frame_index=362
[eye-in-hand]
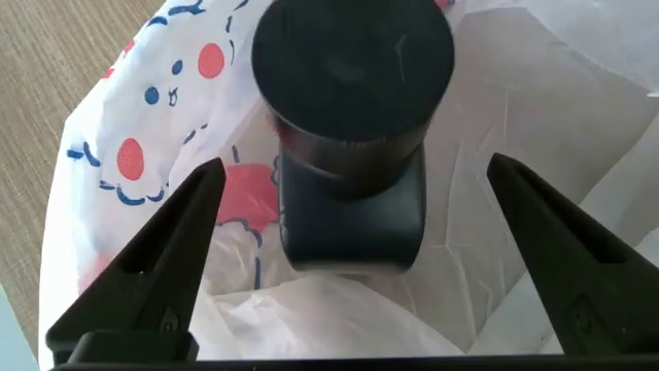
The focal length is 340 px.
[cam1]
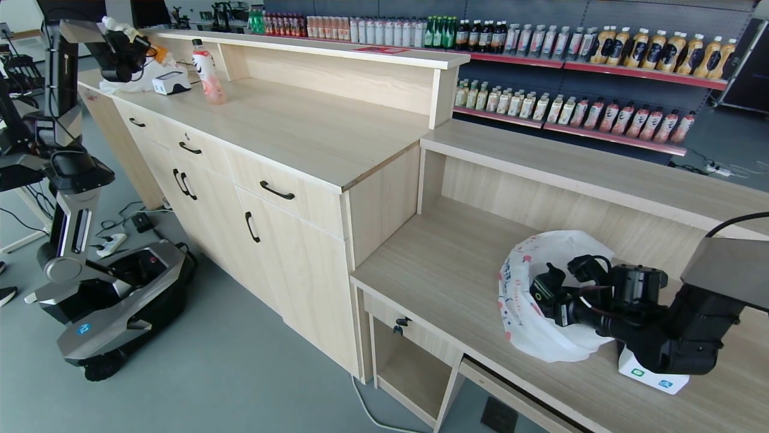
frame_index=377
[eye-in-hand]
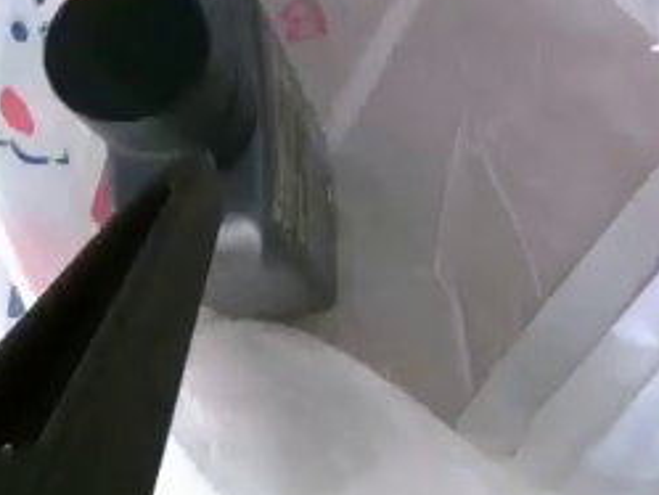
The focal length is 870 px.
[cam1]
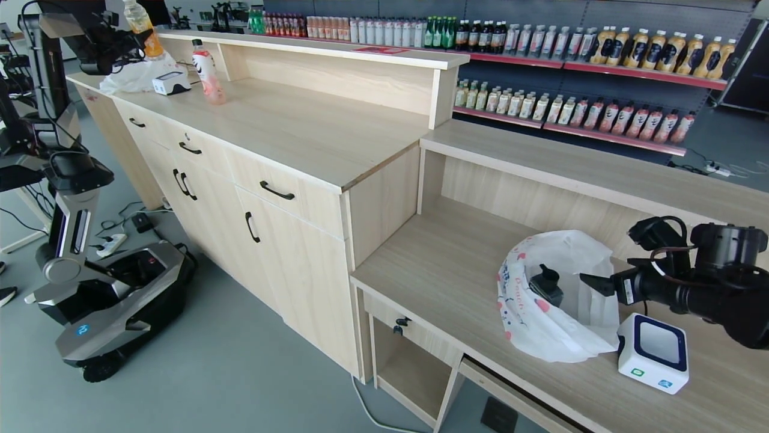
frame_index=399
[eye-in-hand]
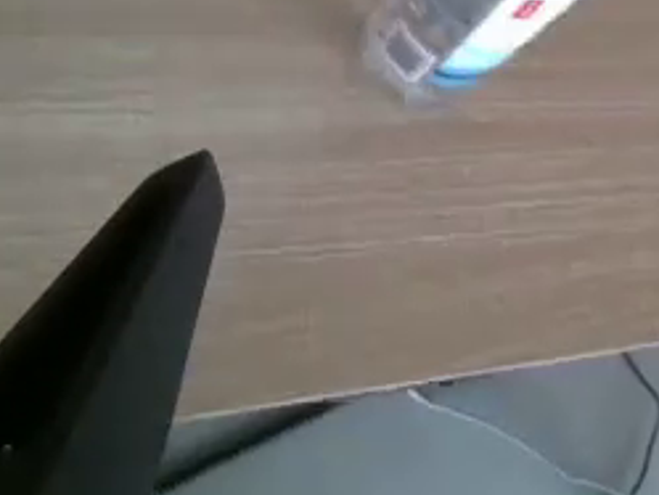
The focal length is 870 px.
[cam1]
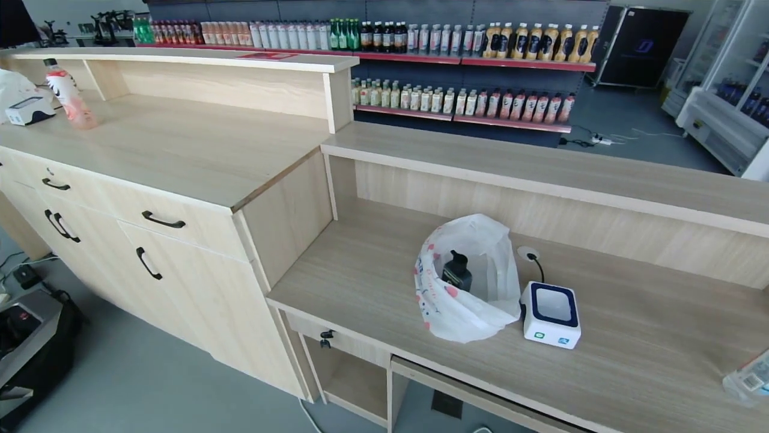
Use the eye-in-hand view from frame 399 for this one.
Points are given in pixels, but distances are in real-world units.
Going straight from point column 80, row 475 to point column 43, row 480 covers 0.007 m.
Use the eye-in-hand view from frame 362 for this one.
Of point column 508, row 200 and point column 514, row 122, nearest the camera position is point column 508, row 200.
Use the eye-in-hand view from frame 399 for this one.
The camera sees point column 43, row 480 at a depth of 0.079 m.
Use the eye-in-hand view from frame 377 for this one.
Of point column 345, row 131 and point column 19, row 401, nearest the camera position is point column 19, row 401.
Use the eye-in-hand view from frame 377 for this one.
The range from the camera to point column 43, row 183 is 0.227 m.
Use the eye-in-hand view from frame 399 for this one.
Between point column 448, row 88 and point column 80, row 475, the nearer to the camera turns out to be point column 80, row 475.
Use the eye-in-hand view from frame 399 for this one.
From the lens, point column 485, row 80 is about 0.399 m away.
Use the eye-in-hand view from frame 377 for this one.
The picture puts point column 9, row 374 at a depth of 0.089 m.
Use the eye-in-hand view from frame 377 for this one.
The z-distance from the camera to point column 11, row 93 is 0.223 m.
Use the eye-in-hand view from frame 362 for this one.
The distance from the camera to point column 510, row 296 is 0.165 m.
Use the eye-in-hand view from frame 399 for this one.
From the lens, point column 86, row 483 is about 0.087 m away.
